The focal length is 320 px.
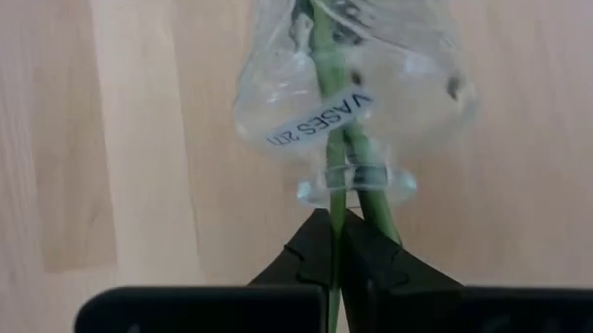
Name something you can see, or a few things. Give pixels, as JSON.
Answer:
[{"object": "toppled clear vase", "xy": [352, 77]}]

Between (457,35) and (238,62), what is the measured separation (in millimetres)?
99

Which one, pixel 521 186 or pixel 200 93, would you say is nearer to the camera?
pixel 521 186

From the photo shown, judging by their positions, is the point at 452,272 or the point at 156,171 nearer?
the point at 452,272

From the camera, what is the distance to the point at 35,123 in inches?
6.97

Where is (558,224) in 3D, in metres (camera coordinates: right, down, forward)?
(0.104, 0.023, 0.123)

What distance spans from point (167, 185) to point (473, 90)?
14.8cm

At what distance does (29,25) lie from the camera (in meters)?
0.18

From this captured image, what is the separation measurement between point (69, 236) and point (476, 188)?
0.668 ft

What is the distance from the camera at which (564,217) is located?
0.402 feet

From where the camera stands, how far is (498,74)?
12.9 cm

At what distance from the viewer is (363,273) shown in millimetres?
69

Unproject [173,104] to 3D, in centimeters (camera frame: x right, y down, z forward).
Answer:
(-6.2, -3.1, 16.0)

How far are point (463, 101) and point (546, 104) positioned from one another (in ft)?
0.10

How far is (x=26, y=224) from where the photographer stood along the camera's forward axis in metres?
0.18

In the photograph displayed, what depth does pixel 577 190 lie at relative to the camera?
0.12m

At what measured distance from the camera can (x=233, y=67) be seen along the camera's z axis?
15.4 centimetres

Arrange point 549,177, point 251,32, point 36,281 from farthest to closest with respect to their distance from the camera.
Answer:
point 36,281
point 251,32
point 549,177
